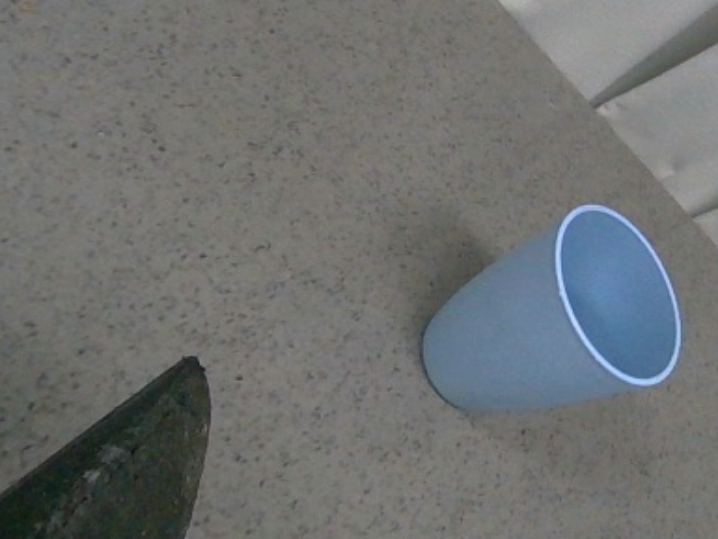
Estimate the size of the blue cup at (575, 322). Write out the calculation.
Physical size: about 11.6 cm
Edge pixels: (454, 404), (662, 265)
Apparent size = sqrt((662 - 454)^2 + (404 - 265)^2) = 250 px
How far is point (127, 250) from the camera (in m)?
0.288
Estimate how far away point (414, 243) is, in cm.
39.2
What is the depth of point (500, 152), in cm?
47.3
